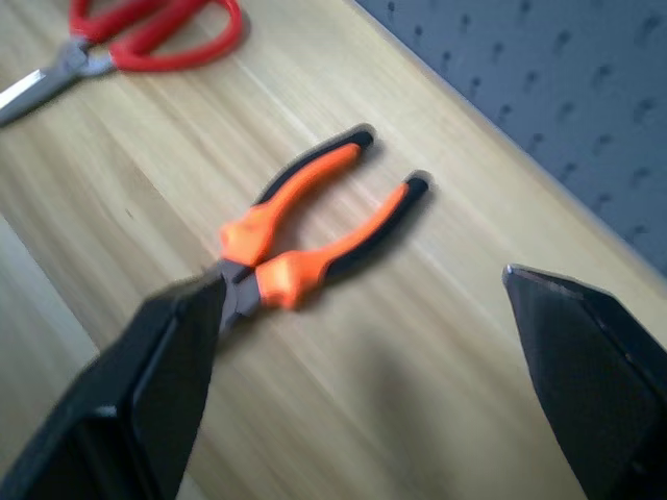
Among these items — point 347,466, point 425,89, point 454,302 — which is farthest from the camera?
point 425,89

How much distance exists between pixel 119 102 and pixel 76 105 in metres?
0.020

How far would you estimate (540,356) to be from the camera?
0.287 ft

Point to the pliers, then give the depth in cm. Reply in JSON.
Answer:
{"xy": [283, 276], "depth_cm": 16.5}

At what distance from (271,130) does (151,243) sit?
8.6cm

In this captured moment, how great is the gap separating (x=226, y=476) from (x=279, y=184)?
0.120 metres

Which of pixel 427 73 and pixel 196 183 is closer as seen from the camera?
pixel 196 183

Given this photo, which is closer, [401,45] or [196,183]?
[196,183]

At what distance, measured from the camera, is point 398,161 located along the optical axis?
219 mm

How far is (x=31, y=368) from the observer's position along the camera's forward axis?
152 millimetres

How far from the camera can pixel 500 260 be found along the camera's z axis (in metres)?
0.205

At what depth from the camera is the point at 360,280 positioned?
188mm

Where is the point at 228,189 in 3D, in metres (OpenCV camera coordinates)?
(-0.048, -0.028, 0.199)

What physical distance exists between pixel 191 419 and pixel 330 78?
21.2cm

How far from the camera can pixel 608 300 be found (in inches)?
2.85

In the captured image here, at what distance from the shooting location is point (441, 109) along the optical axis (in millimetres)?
240

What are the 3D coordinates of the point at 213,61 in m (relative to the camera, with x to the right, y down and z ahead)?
(-0.065, -0.106, 0.232)

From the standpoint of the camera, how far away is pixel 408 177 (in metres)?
0.216
